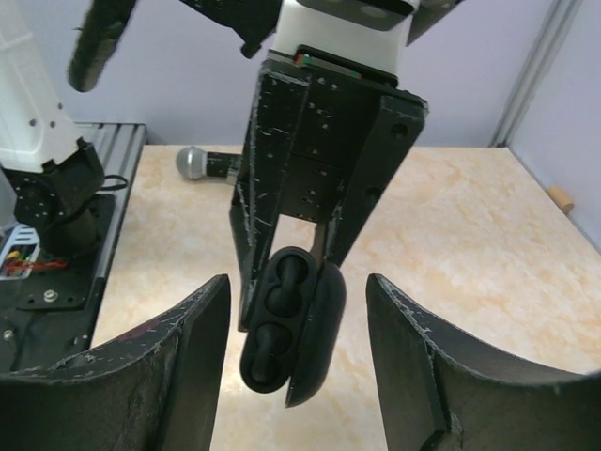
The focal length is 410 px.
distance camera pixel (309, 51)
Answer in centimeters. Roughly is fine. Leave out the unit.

18

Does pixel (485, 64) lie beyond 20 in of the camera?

yep

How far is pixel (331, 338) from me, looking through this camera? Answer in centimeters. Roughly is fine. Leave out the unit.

17

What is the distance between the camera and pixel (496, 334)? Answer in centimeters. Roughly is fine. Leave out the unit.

49

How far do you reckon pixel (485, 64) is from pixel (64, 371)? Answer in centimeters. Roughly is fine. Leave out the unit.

86

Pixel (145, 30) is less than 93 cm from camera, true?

yep

